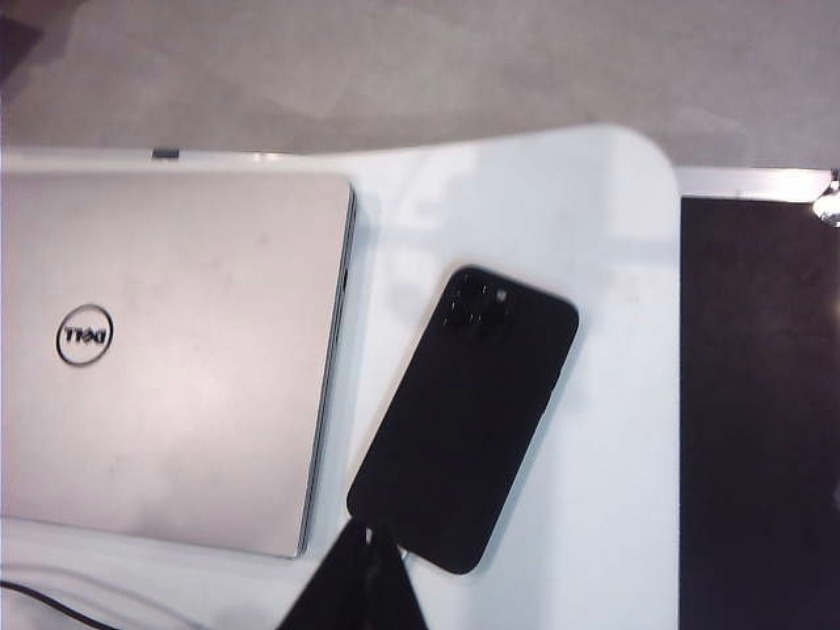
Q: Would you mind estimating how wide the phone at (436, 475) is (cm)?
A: 8.0cm
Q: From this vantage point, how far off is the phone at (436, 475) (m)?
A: 0.328m
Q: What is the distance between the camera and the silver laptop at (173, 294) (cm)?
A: 37.6cm
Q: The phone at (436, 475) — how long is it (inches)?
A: 6.4in
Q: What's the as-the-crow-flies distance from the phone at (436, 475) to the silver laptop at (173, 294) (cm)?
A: 19.9cm
